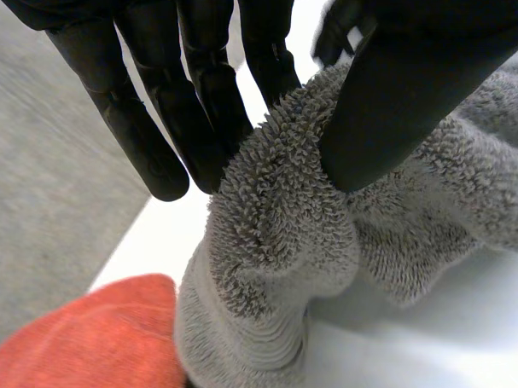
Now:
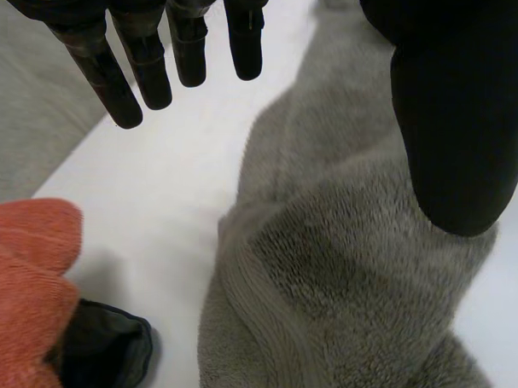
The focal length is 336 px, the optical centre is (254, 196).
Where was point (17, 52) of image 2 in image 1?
[94, 138]
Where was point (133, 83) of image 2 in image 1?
hidden
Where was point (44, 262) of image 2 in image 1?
[161, 329]
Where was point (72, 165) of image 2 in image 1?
[142, 226]
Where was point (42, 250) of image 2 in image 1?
[157, 319]
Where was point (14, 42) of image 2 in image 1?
[91, 131]
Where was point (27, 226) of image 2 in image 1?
[141, 300]
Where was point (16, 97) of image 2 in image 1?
[95, 175]
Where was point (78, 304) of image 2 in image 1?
hidden
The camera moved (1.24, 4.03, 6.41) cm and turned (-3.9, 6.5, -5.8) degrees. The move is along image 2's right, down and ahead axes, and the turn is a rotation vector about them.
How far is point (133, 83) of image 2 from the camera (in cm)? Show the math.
Match in image 1: hidden, so can't triangulate
Depth ~ 65.2 cm
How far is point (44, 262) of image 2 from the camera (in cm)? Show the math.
Match in image 1: (161, 329)
Lens distortion: small
With the camera's turn undone = (161, 329) rotated by (3.9, -6.5, 5.8) degrees = (109, 296)
Disparity in x = 109 - 44 = 65 px
Pixels from centre = 109 - 254 = -145 px
Depth = (focal length * move right - pixels from centre * move ahead) / disparity = (336 * 1.24 - (-145) * 6.41) / 65 = (416.64 - (-929.45)) / 65 = 1346.09 / 65 = 20.7 cm
